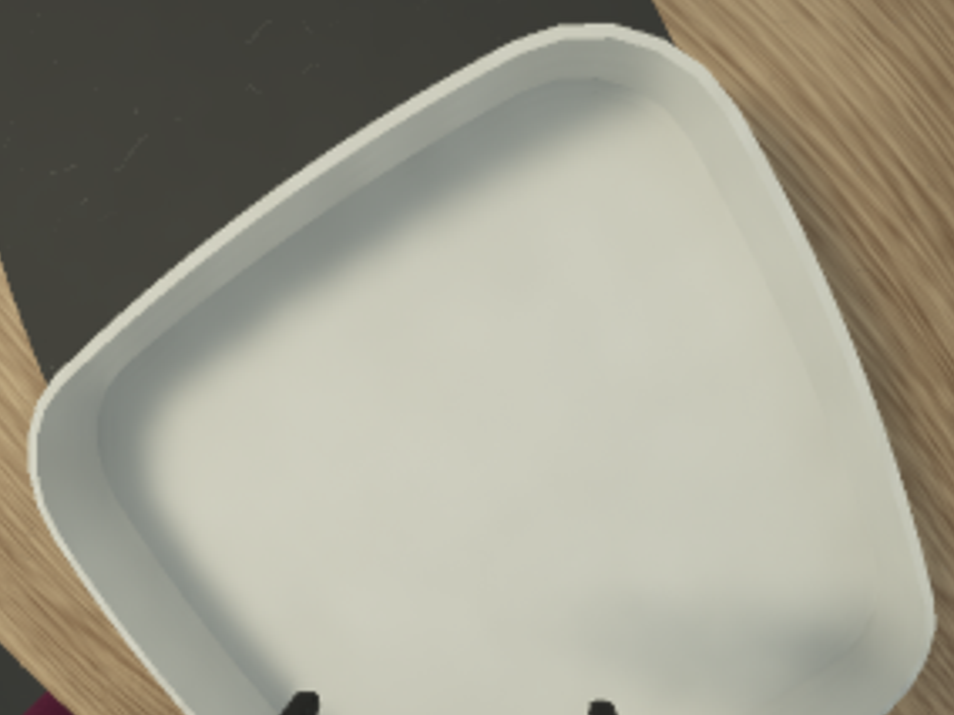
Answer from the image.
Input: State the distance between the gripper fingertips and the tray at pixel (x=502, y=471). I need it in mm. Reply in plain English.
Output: Distance from the fingertips to the tray at pixel (x=502, y=471): 87 millimeters.
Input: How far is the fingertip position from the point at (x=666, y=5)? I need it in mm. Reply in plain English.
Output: The distance separating the point at (x=666, y=5) from the fingertips is 217 millimeters.
